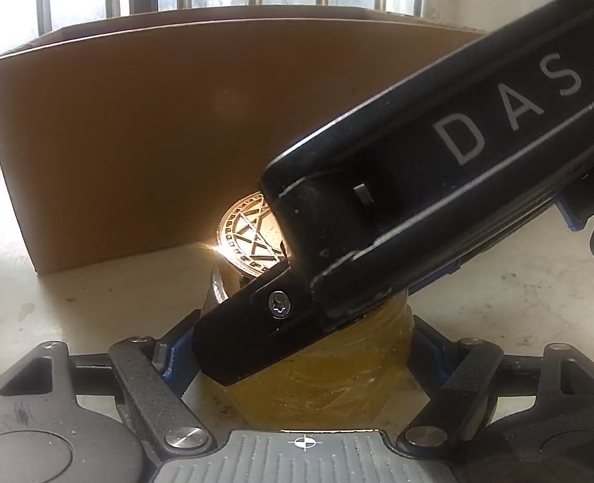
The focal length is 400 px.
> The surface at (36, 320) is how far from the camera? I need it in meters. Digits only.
0.179
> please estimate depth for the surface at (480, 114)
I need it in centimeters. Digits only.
5.2
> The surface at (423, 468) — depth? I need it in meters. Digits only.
0.057
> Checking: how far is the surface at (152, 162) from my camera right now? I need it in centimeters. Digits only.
20.7
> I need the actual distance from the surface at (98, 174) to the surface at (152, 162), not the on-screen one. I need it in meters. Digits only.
0.030
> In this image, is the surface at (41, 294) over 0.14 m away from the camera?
Yes
